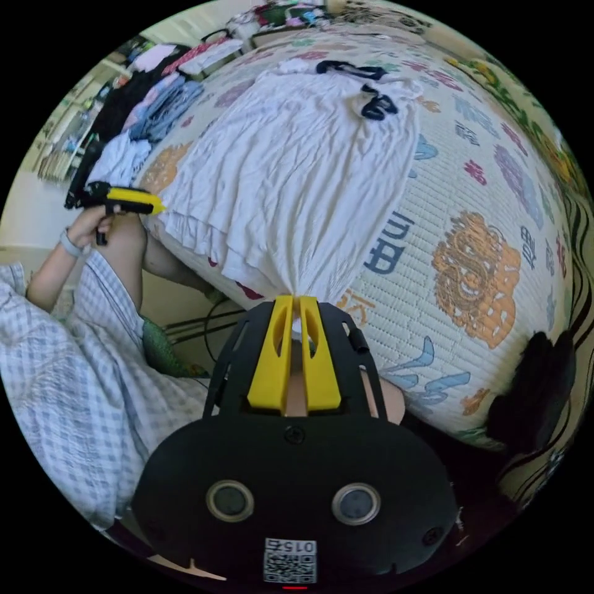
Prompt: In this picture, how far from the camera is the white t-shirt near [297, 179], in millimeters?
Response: That's 185 mm.

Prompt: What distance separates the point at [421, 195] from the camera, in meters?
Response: Roughly 0.153 m.

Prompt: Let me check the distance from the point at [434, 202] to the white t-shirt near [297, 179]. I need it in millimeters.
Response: Close to 171 mm.

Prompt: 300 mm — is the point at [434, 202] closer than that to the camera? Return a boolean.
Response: True

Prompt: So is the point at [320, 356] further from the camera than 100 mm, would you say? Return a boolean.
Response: False

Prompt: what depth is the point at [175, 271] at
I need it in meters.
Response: That's 0.481 m.

